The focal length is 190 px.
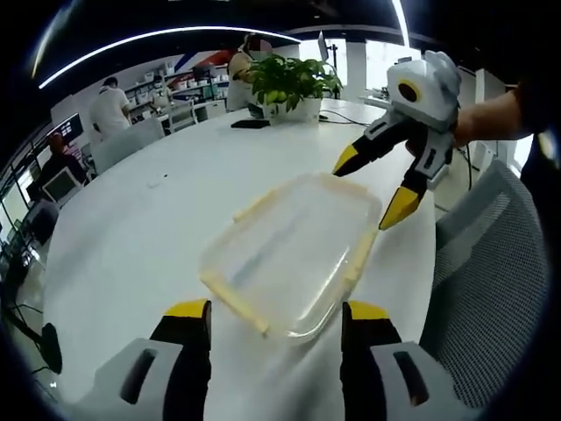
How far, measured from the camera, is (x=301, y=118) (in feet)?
2.287

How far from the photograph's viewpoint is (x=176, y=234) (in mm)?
254

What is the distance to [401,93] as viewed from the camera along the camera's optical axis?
0.127 meters

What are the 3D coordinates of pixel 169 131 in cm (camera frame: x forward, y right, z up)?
(245.3, -179.2, 141.3)

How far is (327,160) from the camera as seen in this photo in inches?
16.23

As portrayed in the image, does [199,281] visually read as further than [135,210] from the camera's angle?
No

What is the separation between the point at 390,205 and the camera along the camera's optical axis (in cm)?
15.1

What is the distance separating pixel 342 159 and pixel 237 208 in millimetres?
174

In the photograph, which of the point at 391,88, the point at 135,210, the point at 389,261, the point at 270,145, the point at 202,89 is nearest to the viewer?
the point at 391,88

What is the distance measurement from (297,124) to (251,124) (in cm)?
18.9

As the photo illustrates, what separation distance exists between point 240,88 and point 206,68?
3189mm

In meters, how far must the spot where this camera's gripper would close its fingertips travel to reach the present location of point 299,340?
0.070

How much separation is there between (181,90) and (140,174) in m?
5.378

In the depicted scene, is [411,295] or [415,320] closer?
[415,320]

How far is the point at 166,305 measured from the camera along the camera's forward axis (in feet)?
0.549

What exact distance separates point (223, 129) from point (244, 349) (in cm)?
79.7

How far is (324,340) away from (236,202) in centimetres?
24.4

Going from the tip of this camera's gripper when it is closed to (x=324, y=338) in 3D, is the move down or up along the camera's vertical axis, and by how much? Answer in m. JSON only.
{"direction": "down", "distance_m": 0.063}

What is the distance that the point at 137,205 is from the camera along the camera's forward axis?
32.7 centimetres

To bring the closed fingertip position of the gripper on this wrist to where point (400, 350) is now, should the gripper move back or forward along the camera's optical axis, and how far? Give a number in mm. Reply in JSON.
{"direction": "back", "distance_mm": 79}

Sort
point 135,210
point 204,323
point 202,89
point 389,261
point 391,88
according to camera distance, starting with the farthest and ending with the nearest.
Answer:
point 202,89
point 135,210
point 389,261
point 391,88
point 204,323

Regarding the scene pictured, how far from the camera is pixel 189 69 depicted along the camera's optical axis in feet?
12.360

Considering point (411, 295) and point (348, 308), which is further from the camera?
point (411, 295)

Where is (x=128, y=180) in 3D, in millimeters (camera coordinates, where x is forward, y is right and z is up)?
(447, -484, 118)

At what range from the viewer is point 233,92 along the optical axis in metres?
1.309

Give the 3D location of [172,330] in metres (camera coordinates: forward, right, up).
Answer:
(0.066, -0.051, -0.054)

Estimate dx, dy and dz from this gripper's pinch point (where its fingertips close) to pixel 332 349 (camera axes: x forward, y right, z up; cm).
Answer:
(0.8, 5.3, -7.1)
